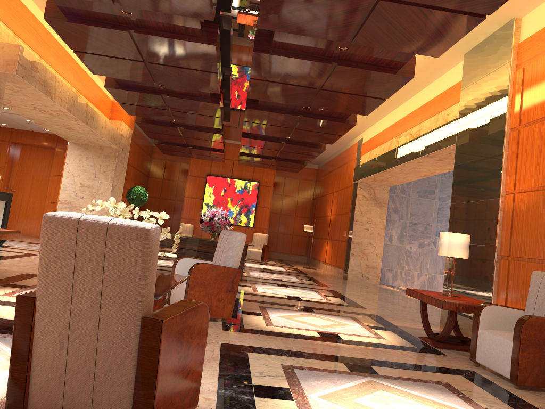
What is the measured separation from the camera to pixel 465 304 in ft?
15.8

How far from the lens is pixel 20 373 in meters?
2.12

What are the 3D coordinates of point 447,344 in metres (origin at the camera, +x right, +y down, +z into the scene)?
(1.93, 1.75, 5.19)

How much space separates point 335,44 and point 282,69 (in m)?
1.05

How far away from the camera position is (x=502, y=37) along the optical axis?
20.9ft

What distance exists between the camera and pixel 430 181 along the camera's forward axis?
13.6m

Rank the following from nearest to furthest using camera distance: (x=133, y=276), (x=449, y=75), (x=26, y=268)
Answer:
(x=133, y=276) → (x=26, y=268) → (x=449, y=75)

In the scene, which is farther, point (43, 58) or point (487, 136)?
point (43, 58)

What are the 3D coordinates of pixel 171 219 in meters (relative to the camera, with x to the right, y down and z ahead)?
(-4.16, 1.38, 19.45)

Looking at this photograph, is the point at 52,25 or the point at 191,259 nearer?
the point at 191,259

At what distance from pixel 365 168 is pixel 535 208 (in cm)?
704

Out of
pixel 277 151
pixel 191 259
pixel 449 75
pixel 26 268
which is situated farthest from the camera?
pixel 277 151

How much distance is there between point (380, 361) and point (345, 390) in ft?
3.51

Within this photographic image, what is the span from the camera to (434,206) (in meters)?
13.5

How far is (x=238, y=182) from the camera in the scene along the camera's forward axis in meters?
17.6

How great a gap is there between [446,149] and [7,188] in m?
12.3

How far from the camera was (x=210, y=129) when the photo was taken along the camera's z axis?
11.8m

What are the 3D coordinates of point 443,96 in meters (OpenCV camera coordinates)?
(2.98, -1.56, 8.24)

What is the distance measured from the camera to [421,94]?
30.6 ft

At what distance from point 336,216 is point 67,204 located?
7975 mm

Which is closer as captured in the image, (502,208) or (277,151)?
(502,208)

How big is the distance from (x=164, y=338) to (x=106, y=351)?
0.27 metres

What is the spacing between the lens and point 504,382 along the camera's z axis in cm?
400
